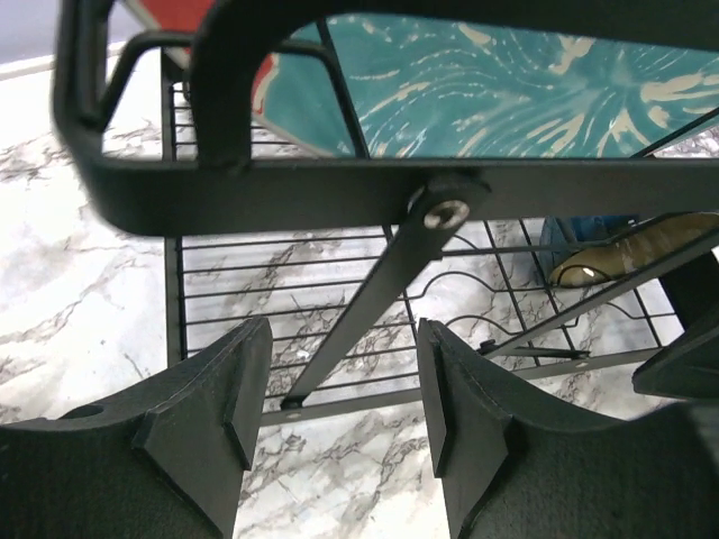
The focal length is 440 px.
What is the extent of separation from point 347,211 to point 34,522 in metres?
0.060

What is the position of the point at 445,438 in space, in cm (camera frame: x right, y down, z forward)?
(1.9, 3.9, 10.4)

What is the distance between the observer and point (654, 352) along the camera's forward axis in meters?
0.378

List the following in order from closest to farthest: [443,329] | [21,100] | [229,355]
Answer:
[229,355], [443,329], [21,100]

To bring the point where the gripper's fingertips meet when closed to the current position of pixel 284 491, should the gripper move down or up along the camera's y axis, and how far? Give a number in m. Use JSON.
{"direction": "down", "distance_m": 0.112}

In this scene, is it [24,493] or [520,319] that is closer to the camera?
[24,493]

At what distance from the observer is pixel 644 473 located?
0.037 metres

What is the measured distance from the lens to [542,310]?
37.5 cm

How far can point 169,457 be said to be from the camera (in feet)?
0.234

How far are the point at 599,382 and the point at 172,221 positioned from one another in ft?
1.238

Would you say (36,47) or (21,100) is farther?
(36,47)

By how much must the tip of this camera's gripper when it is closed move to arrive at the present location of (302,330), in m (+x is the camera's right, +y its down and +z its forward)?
(-0.036, 0.021, 0.163)

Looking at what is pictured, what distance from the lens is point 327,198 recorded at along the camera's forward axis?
75 millimetres

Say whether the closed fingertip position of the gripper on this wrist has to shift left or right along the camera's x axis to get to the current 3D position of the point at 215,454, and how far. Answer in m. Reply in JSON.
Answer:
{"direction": "left", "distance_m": 0.025}

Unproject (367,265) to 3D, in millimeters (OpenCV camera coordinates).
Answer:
(4, -7, 349)

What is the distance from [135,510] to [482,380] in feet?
0.214

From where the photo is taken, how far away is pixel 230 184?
69 mm

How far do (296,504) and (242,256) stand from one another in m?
0.171

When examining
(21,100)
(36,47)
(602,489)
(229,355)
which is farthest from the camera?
(36,47)

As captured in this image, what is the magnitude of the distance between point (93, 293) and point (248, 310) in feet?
0.327

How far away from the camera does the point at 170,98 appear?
358 millimetres

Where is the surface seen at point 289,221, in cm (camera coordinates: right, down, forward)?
(-1.3, -0.9, 7.8)

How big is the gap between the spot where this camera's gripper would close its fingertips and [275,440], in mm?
161

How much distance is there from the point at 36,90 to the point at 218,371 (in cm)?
37.0

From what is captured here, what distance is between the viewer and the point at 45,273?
0.283m

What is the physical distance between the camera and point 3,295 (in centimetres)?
27.1

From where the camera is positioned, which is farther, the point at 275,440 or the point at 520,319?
the point at 520,319
